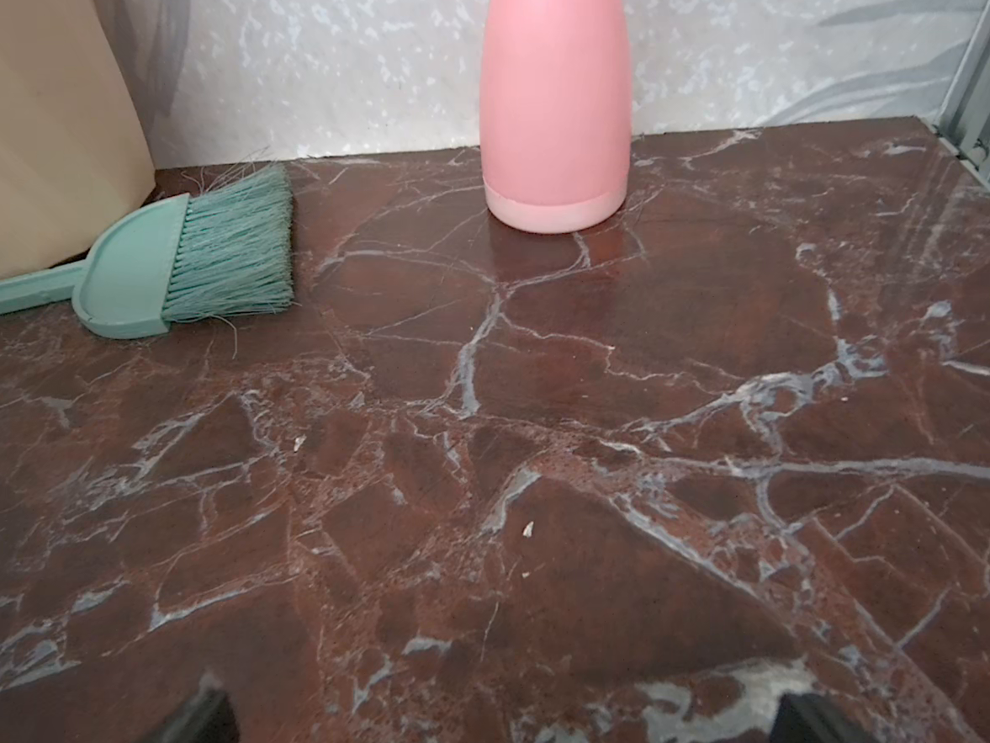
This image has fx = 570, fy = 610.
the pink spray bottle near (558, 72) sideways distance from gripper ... 2 centimeters right
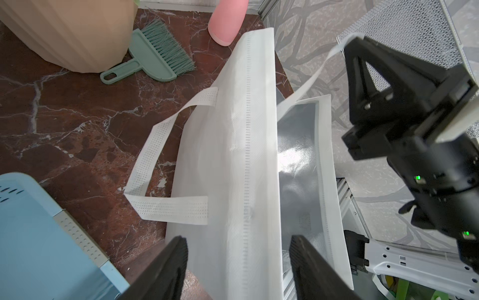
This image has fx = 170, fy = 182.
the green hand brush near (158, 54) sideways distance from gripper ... 18 centimeters left
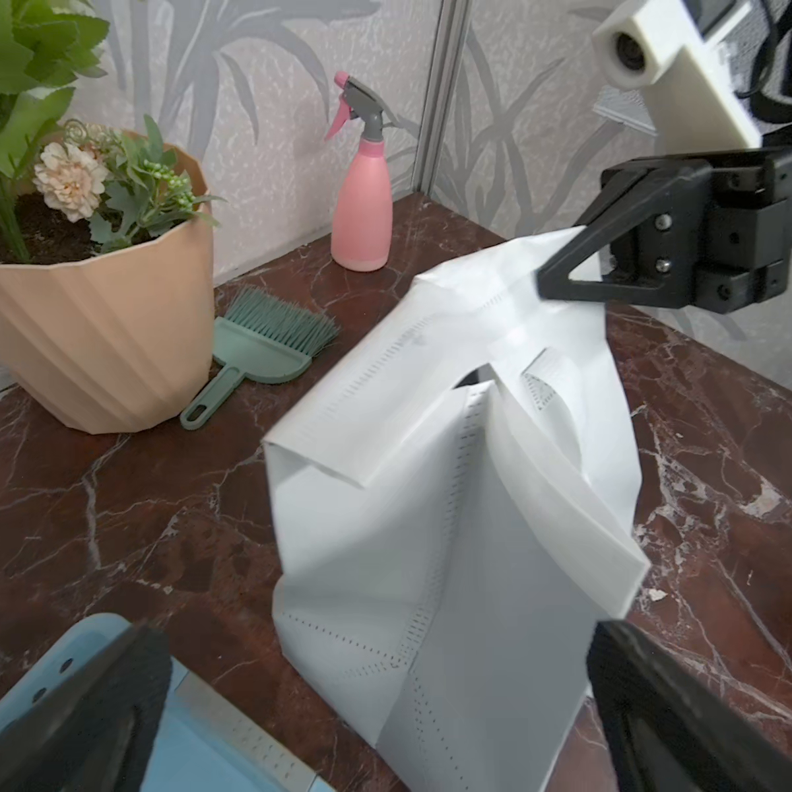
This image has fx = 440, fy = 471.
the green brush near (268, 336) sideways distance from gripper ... 12 centimeters left
